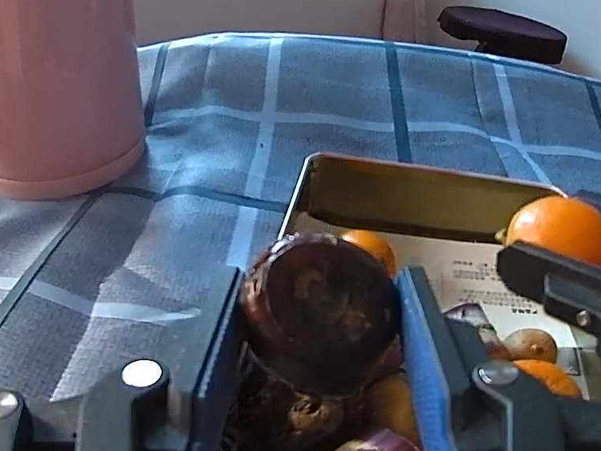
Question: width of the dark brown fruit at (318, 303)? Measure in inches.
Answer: approx. 1.4 in

